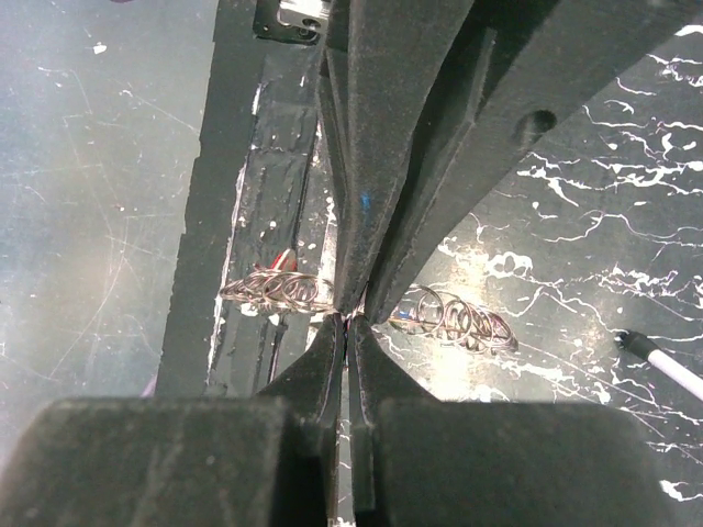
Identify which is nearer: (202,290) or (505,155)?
(505,155)

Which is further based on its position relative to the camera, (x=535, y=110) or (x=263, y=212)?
(x=263, y=212)

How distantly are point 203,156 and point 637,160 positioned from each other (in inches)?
16.86

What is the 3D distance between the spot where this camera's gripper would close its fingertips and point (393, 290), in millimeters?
29

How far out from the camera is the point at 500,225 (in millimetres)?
416

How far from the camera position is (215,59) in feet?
1.477

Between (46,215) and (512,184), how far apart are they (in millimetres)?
495

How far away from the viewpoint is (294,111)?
1.453ft

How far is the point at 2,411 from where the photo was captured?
47.2 centimetres

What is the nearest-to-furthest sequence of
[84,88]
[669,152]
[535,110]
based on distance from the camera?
[535,110] → [669,152] → [84,88]

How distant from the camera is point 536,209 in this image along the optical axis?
1.352ft

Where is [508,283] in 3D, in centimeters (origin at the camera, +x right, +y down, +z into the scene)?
(15.0, 1.5, 41.4)

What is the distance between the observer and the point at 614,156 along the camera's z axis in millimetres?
405

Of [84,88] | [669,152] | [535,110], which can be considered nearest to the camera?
[535,110]

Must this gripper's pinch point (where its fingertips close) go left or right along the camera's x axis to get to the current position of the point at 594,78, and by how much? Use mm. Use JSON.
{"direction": "right", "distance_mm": 45}

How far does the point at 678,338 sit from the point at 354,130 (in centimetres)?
44.0

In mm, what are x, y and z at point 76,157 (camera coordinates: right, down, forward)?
(-302, -121, 467)

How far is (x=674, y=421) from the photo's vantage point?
0.395 meters

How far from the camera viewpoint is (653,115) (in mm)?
402

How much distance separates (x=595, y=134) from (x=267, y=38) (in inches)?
13.43

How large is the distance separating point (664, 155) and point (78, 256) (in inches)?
23.67

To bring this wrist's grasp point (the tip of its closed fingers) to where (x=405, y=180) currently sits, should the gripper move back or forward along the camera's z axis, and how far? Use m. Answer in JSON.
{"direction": "back", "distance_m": 0.038}

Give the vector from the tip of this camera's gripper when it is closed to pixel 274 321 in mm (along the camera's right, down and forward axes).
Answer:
(-79, 35, 294)

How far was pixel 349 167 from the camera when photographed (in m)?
0.103

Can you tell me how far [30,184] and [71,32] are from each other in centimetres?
17.5

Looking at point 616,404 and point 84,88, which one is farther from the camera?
point 84,88

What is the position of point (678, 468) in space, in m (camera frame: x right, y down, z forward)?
(0.302, 0.185, 0.394)
